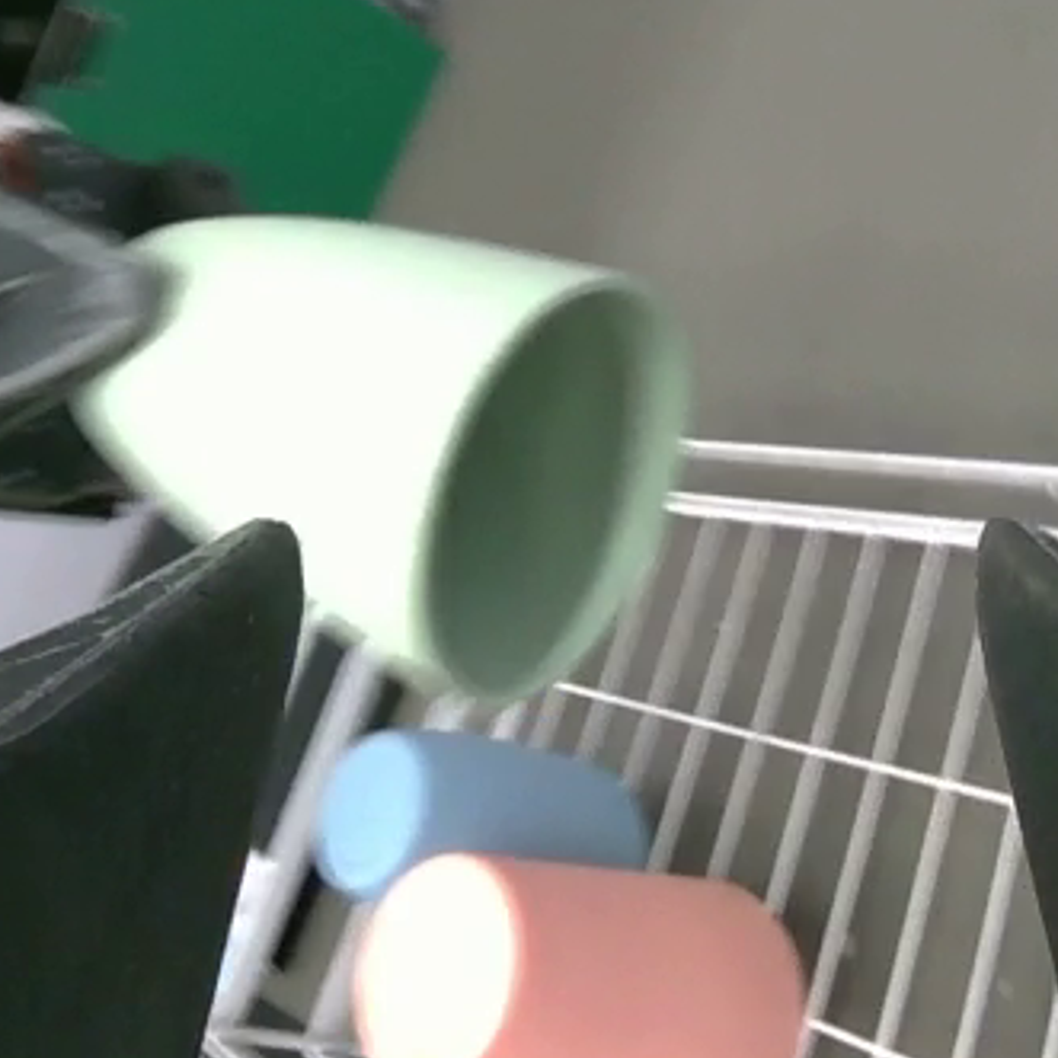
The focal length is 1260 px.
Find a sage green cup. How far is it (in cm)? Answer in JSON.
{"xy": [458, 413], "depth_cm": 18.5}
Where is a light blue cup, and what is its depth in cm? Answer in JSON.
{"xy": [407, 797], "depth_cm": 40.8}
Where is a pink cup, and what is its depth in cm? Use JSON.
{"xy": [557, 995], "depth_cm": 33.6}
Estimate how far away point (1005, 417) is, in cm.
51.5
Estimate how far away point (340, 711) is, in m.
0.529
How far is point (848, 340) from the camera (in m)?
0.584
